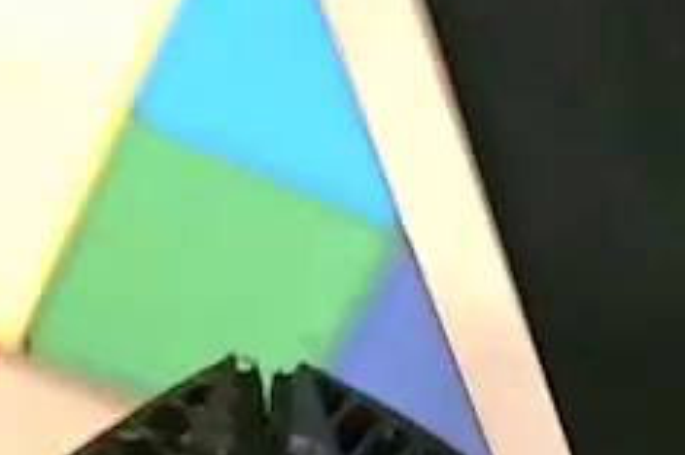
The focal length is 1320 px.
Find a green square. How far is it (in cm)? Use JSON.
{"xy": [196, 261], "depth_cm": 16.5}
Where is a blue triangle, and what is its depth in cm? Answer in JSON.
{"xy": [246, 80], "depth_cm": 15.5}
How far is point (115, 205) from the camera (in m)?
0.162
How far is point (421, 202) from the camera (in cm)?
16.2
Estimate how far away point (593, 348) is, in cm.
17.6
